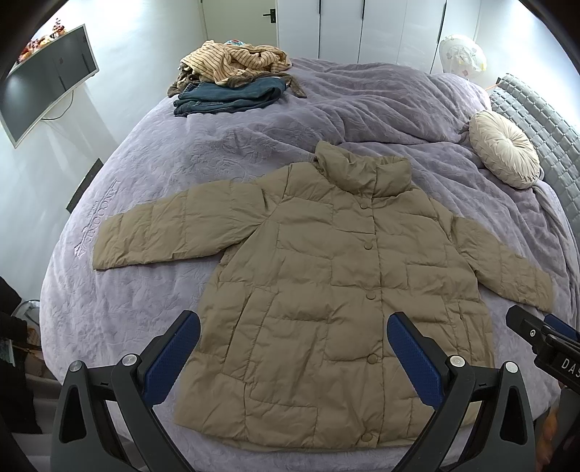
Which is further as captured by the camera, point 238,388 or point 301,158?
point 301,158

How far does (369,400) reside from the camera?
0.246m

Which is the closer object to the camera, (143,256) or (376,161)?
(143,256)

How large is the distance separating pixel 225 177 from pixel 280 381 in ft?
1.376

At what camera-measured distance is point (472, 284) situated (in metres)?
0.340

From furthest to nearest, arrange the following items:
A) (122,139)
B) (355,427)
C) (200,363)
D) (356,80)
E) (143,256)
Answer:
(122,139) > (356,80) > (143,256) > (200,363) > (355,427)

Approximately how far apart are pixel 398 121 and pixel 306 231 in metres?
0.541

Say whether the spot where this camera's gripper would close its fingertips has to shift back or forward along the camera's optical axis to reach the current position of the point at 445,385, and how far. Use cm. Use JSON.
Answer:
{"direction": "back", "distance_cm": 7.5}

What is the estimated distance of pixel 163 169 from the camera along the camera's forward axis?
0.510 metres

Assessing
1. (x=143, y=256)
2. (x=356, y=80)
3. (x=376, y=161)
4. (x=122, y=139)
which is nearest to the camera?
(x=143, y=256)

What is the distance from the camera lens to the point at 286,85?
2.591ft

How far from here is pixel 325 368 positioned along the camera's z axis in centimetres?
27.9

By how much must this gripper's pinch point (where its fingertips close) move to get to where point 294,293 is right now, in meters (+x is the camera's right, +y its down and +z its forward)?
(0.005, 0.037, 0.215)

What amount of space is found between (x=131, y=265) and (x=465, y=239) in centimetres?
73.9

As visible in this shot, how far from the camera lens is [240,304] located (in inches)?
13.15

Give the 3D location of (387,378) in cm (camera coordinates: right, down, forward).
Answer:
(13.8, 19.0, 26.3)

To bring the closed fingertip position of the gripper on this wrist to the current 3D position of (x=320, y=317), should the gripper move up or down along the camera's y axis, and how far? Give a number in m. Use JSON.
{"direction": "down", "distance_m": 0.068}

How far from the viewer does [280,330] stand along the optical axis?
1.025 ft

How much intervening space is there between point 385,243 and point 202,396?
40.3cm

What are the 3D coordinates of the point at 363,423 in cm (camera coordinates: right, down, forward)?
(9.9, 24.4, 22.7)

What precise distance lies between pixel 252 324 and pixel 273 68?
1141mm

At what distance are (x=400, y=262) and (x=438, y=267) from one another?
8.5 centimetres

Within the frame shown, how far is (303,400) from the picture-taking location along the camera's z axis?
0.255 m

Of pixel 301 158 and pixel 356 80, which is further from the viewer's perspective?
pixel 356 80

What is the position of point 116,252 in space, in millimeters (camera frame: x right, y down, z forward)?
(-393, 11, 388)

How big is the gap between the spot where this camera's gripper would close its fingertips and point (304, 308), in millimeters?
207

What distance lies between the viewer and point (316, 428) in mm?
231
